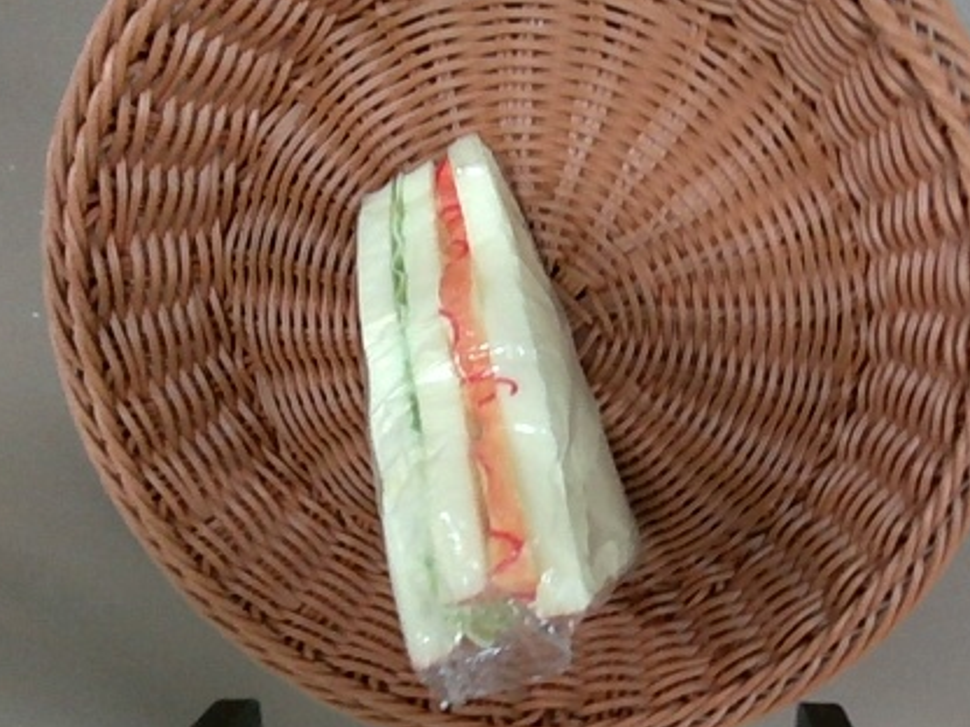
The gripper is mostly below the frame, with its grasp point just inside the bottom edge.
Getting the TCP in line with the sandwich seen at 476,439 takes 19 mm left and 38 mm up.
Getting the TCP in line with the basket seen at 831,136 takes 84 mm right and 122 mm up.
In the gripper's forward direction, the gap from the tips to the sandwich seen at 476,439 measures 73 mm.
